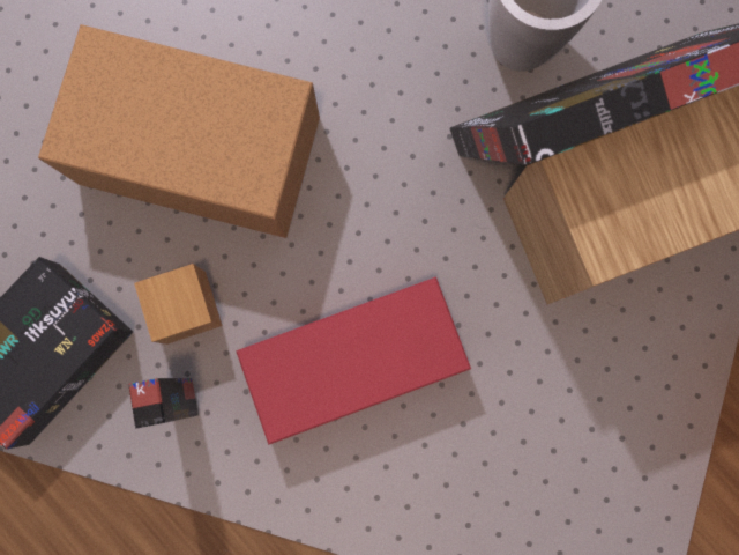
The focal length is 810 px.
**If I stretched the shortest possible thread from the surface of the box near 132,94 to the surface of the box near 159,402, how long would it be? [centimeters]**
7.6

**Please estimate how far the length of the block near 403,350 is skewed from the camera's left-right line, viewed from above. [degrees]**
20

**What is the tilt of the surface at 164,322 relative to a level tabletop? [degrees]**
0

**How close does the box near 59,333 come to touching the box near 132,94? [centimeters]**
4.0

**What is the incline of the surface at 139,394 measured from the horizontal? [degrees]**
0

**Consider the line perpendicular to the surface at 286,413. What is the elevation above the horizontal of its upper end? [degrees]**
90

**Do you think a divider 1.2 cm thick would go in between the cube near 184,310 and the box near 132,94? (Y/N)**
Y.

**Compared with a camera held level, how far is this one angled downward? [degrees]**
83

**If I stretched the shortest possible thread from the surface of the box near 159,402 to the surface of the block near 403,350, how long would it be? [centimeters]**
2.7

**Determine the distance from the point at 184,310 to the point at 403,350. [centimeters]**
10.0

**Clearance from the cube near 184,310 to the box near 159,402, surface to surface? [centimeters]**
1.8

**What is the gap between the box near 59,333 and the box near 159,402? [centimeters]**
2.8

